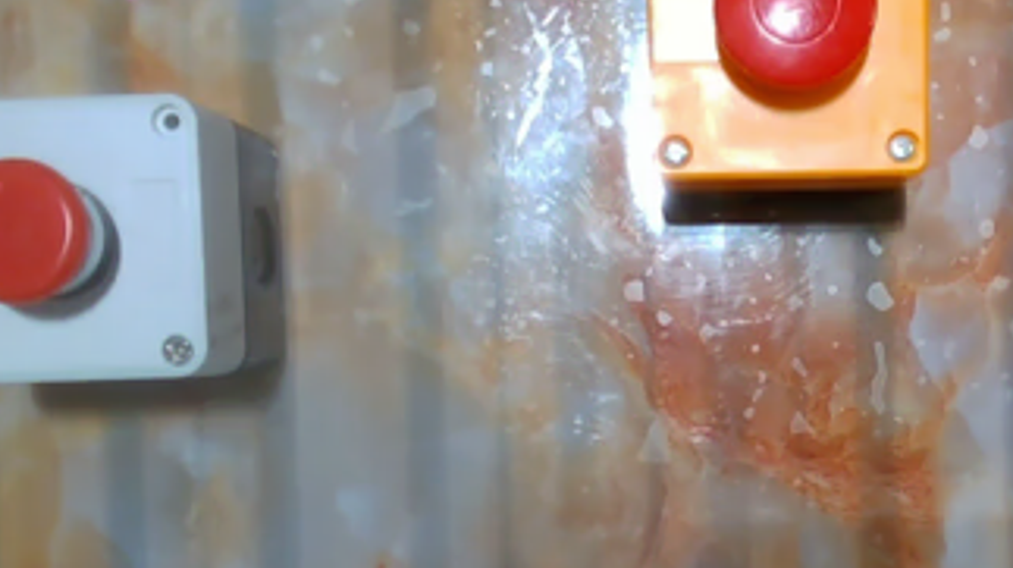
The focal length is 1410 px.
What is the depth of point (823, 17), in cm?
34.1
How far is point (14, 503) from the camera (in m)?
0.432
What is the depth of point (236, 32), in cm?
42.9
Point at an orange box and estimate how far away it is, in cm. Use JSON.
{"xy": [747, 136], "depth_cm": 36.4}
